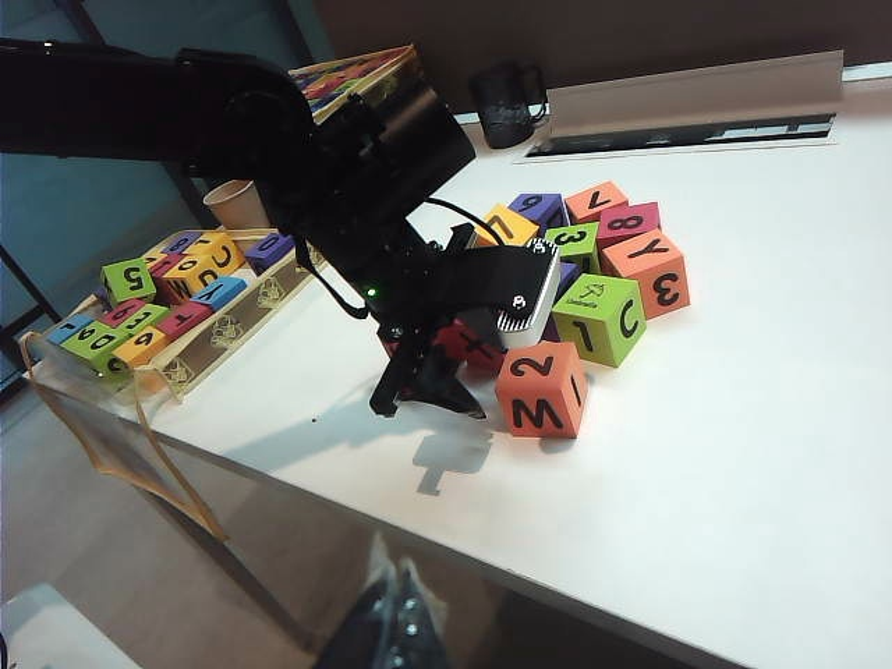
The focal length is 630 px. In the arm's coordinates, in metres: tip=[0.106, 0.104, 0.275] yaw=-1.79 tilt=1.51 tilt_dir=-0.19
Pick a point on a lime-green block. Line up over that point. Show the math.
Lime-green block: pixel (601, 317)
Where the gripper would land: below the image
Gap right in the image: about 0.046 m
Gap up in the image: about 0.343 m
Image right, in the arm's axes = (cos(yaw), sin(yaw)) = (cos(-1.79), sin(-1.79)) = (-0.217, -0.976)
Image up, in the arm's axes = (-sin(yaw), cos(yaw)) = (0.976, -0.217)
Move = gap right * image right + gap up * image up = 0.046 * (-0.217, -0.976) + 0.343 * (0.976, -0.217) = (0.325, -0.119) m
Goal = tip + move = (0.106, 0.104) + (0.325, -0.119) = (0.431, -0.015) m
Distance to move = sqrt(0.325^2 + (-0.119)^2) = 0.346 m
Lined up before moving (within 0.02 m)? 0.346 >= 0.02, so no
